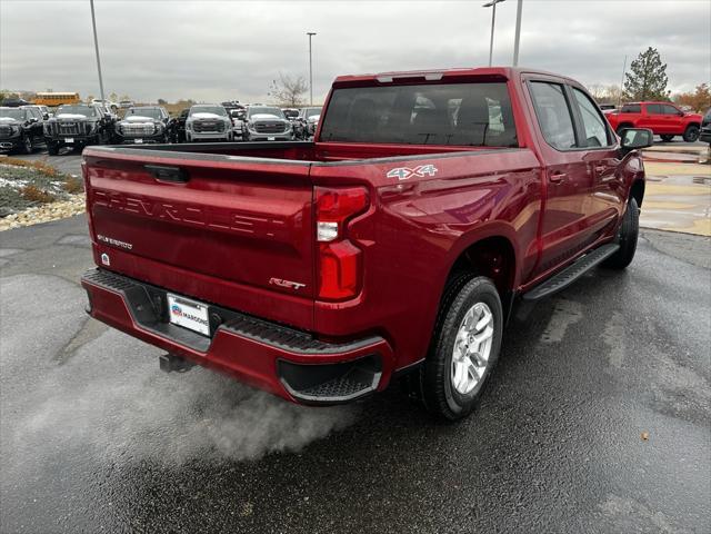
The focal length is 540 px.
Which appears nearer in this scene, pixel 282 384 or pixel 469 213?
pixel 282 384

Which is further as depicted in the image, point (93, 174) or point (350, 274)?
point (93, 174)

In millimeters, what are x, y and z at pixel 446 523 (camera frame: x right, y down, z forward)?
(397, 1122, 2363)

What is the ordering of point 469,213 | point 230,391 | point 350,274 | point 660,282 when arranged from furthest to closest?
point 660,282 > point 230,391 > point 469,213 > point 350,274

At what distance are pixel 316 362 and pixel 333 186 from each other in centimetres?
71

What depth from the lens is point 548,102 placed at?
155 inches

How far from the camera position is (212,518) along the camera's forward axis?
2.39 meters

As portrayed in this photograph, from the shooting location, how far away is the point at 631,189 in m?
5.85

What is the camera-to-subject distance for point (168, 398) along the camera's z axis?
3.38 m

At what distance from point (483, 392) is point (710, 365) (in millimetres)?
1802

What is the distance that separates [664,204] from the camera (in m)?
10.6

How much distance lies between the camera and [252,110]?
23.5 metres

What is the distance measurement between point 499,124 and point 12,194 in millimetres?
9446

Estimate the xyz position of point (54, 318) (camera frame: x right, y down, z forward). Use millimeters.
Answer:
(-2572, 442, 4617)

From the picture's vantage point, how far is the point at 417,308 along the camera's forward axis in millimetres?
2502

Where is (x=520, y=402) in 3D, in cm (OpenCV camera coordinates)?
(103, 84, 337)

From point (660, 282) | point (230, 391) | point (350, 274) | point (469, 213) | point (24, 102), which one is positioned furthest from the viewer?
point (24, 102)

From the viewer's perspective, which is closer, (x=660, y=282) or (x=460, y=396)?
(x=460, y=396)

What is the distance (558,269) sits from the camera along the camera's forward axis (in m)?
4.31

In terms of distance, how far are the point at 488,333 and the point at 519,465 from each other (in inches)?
31.2

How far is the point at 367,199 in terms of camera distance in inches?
84.2

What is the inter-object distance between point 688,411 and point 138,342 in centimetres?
381

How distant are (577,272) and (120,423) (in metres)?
3.50
